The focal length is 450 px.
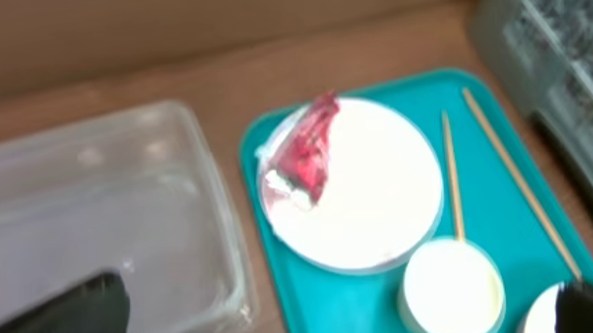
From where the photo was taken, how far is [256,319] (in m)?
0.423

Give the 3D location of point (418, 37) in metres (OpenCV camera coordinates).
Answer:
(0.161, -0.171, 0.573)

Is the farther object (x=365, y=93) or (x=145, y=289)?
(x=365, y=93)

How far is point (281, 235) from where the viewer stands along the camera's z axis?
439 millimetres

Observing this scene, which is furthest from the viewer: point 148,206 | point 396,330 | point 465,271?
point 148,206

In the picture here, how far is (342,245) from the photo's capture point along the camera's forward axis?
44.5 cm

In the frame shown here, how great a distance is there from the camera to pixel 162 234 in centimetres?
45.1

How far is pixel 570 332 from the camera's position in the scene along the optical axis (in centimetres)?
8.7

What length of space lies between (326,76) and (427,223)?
0.216m

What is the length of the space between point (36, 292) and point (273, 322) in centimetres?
21.1

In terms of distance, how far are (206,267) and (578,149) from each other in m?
0.401

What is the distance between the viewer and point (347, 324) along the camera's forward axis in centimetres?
41.7

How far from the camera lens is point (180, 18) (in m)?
0.490

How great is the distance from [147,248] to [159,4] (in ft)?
0.800

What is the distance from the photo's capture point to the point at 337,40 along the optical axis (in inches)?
22.40

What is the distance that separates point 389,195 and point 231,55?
0.259 m

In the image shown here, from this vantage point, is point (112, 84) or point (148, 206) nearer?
point (148, 206)

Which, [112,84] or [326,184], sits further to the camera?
[112,84]

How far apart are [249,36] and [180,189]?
206 millimetres

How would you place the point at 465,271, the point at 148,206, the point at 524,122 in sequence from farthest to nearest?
the point at 524,122 > the point at 148,206 > the point at 465,271

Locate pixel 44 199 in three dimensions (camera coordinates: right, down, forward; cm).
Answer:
(-23.9, 3.1, 45.7)

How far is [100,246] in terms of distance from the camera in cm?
44.7

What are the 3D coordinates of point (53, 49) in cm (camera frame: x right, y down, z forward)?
(-25.0, -12.2, 48.2)
